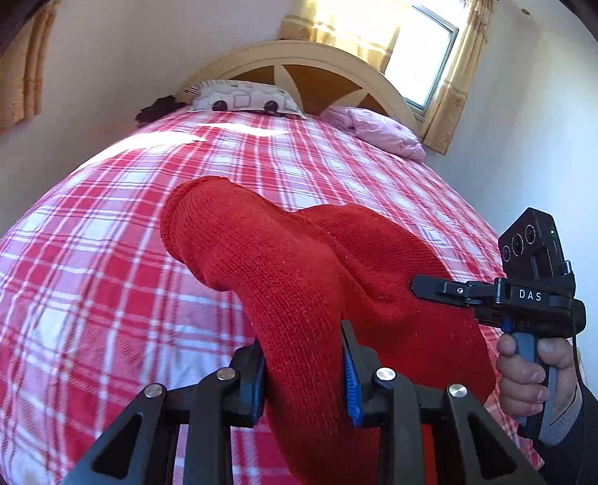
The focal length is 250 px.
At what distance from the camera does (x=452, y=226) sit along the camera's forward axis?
2.121 ft

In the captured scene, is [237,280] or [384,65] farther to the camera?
[384,65]

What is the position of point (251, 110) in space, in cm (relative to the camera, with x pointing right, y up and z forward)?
(-24.1, 67.4, 110.3)

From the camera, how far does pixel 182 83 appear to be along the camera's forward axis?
131.3 cm

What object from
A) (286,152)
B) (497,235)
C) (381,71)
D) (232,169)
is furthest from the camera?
(381,71)

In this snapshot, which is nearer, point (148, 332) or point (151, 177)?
point (148, 332)

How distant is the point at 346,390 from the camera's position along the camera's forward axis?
8.2cm

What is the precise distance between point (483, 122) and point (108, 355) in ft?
8.720

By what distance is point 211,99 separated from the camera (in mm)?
991

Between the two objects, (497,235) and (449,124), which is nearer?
(497,235)

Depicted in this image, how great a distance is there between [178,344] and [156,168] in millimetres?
383

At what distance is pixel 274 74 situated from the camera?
136.3 cm

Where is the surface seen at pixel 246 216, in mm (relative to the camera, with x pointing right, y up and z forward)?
(-29, 14, 132)

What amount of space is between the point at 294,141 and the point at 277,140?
0.067 metres

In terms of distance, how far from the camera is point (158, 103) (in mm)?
1250

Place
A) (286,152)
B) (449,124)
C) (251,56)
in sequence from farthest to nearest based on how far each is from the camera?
1. (449,124)
2. (251,56)
3. (286,152)

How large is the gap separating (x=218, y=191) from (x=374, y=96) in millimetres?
1783

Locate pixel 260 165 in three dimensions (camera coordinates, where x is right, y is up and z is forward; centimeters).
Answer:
(-8.9, 17.9, 54.7)

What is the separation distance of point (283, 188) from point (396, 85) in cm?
175.6

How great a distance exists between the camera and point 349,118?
4.178ft

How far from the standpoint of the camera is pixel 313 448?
7.2 cm

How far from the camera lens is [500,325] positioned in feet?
0.622

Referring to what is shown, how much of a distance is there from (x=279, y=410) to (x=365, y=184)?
657 millimetres
